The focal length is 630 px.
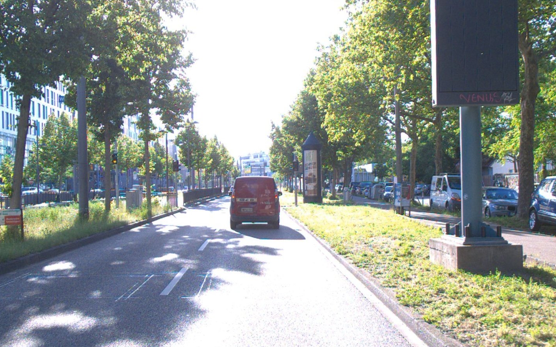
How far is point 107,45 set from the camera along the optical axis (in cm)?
1552

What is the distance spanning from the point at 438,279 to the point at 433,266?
196 centimetres

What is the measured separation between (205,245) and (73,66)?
17.2ft

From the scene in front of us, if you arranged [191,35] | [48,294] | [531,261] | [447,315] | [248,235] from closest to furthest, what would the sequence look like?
[447,315], [48,294], [531,261], [191,35], [248,235]

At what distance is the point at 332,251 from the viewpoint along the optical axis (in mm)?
14289

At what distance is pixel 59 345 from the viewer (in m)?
5.99

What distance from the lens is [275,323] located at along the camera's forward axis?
6.91 metres

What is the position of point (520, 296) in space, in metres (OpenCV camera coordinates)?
(2.75, 1.34, 7.17)

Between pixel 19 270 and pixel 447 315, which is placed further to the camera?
pixel 19 270

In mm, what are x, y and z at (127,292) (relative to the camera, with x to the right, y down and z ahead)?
(-2147, 1620, 8948)

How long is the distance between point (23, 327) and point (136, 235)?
40.1ft

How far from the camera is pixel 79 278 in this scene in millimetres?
10032

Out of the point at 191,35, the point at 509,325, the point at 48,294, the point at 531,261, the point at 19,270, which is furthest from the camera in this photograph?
the point at 191,35

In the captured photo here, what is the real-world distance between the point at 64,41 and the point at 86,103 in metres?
7.41

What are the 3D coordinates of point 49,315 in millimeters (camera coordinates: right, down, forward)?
(-2675, 1586, 7326)

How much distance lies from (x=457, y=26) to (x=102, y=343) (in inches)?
276

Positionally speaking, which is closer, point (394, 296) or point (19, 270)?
point (394, 296)

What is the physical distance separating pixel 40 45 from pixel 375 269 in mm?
7779

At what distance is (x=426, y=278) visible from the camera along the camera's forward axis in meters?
9.04

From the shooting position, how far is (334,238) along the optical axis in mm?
16032

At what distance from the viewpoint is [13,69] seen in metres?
12.9

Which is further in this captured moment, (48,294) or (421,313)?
(48,294)

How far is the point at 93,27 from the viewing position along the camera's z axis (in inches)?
542
